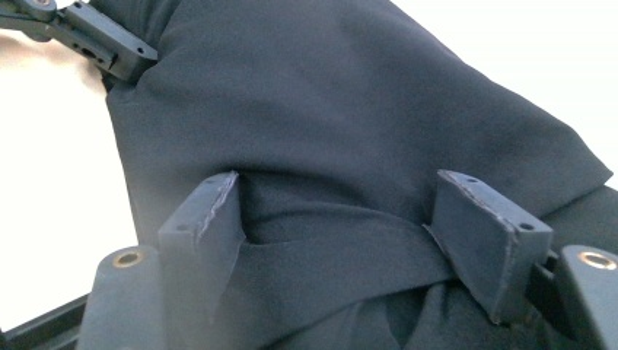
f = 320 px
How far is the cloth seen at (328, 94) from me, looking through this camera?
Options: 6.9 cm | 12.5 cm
12.5 cm
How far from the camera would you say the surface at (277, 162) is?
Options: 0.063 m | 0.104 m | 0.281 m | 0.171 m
0.104 m
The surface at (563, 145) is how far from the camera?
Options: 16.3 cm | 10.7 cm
10.7 cm
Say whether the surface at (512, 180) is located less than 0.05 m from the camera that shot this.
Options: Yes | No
No
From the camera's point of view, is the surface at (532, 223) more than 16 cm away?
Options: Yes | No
No
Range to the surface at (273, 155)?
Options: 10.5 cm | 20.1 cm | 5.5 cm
10.5 cm
